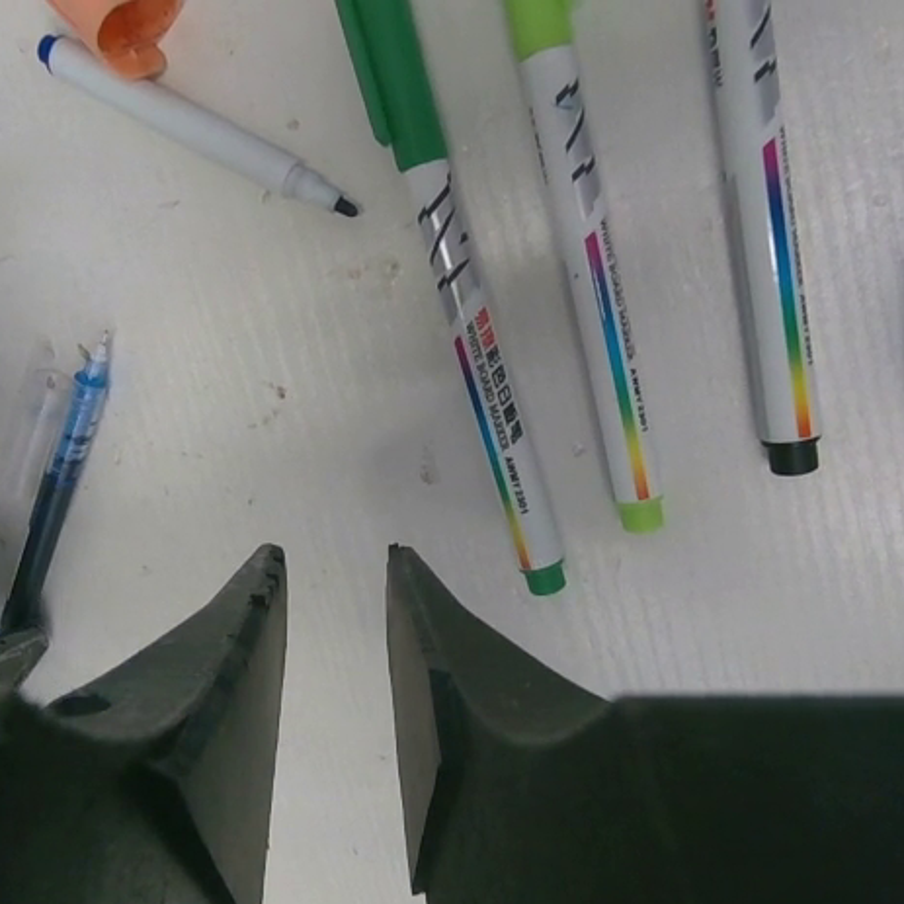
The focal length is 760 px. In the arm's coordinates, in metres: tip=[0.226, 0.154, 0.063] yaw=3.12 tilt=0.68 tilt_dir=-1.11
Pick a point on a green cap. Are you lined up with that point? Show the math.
Green cap: pixel (377, 28)
Going straight down, the gripper lands at: (402, 495)
Gap right in the picture ~ -0.004 m
Gap up in the picture ~ 0.102 m
Picture right, in the arm's axes = (cos(yaw), sin(yaw)) = (cos(3.12), sin(3.12)) = (-1.000, 0.022)
Picture up, in the arm's axes = (-sin(yaw), cos(yaw)) = (-0.022, -1.000)
Move = gap right * picture right + gap up * picture up = -0.004 * (-1.000, 0.022) + 0.102 * (-0.022, -1.000) = (0.002, -0.102) m
Goal = tip + move = (0.226, 0.154) + (0.002, -0.102) = (0.228, 0.052) m
Distance to move = sqrt(0.002**2 + (-0.102)**2) = 0.102 m
Lined up (within 0.02 m)? 0.102 >= 0.02, so no
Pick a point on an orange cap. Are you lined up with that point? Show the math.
Orange cap: pixel (122, 30)
Going straight down, the gripper lands at: (402, 495)
Gap right in the picture ~ -0.063 m
Gap up in the picture ~ 0.106 m
Picture right, in the arm's axes = (cos(yaw), sin(yaw)) = (cos(3.12), sin(3.12)) = (-1.000, 0.022)
Picture up, in the arm's axes = (-sin(yaw), cos(yaw)) = (-0.022, -1.000)
Move = gap right * picture right + gap up * picture up = -0.063 * (-1.000, 0.022) + 0.106 * (-0.022, -1.000) = (0.061, -0.107) m
Goal = tip + move = (0.226, 0.154) + (0.061, -0.107) = (0.287, 0.047) m
Distance to move = sqrt(0.061**2 + (-0.107)**2) = 0.123 m
Lined up (within 0.02 m)? 0.123 >= 0.02, so no
